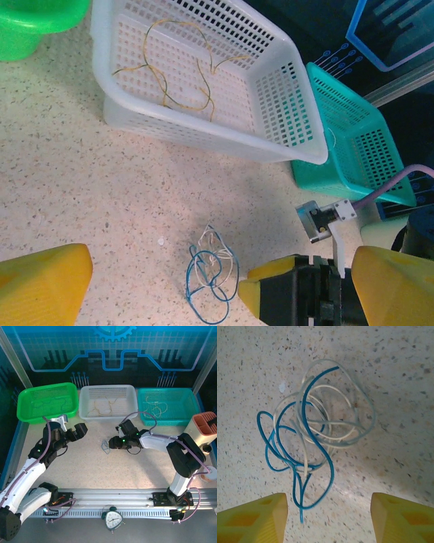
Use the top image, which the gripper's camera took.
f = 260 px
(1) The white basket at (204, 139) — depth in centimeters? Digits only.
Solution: 32.9
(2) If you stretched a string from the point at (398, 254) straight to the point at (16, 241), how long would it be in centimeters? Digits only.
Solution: 27.0
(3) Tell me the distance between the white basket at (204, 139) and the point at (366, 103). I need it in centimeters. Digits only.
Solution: 51.1
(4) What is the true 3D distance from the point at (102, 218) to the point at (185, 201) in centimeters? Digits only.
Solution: 10.5
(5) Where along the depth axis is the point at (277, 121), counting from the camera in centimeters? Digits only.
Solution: 47.1
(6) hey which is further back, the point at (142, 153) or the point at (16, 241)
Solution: point at (142, 153)
